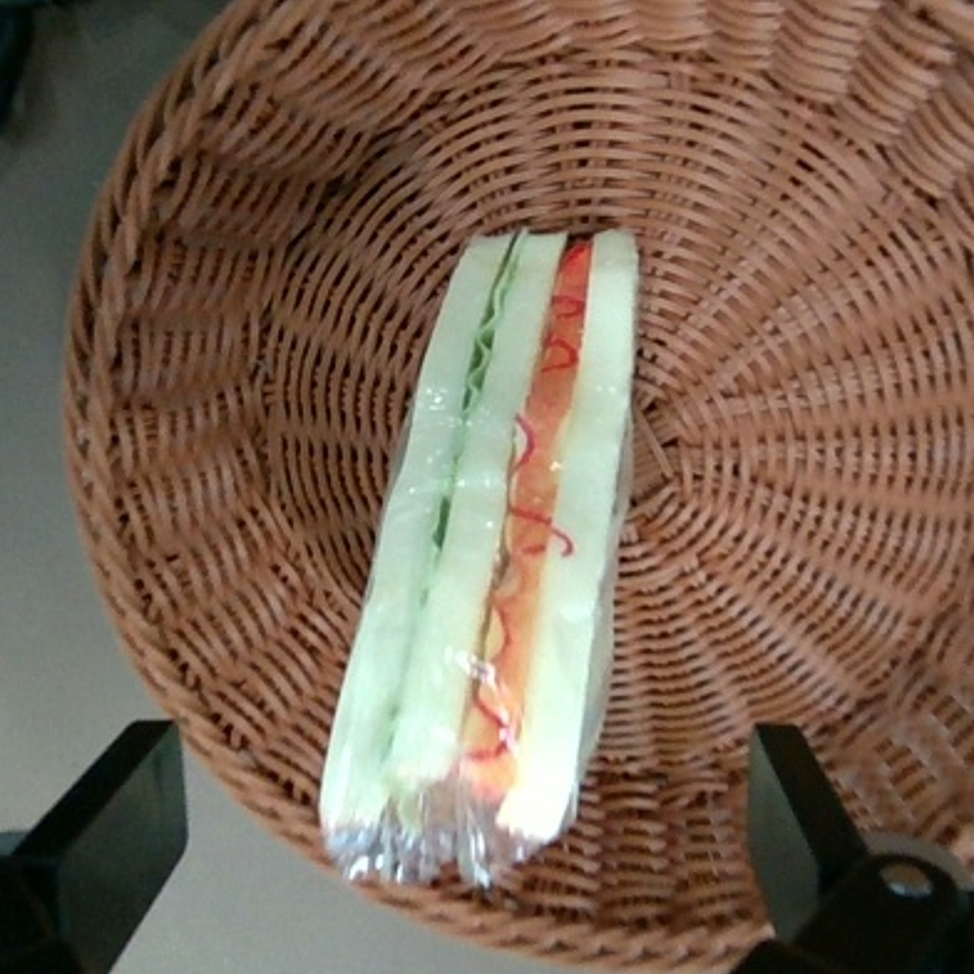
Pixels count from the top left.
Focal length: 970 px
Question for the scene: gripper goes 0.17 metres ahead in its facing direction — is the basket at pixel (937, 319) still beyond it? No.
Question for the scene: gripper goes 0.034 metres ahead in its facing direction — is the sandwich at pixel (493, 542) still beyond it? Yes.
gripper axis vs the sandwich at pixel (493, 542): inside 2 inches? Yes.
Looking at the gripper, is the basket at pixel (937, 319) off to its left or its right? Easy: right.
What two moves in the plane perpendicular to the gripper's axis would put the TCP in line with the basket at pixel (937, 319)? Shift 0.119 metres right and 0.065 metres up.
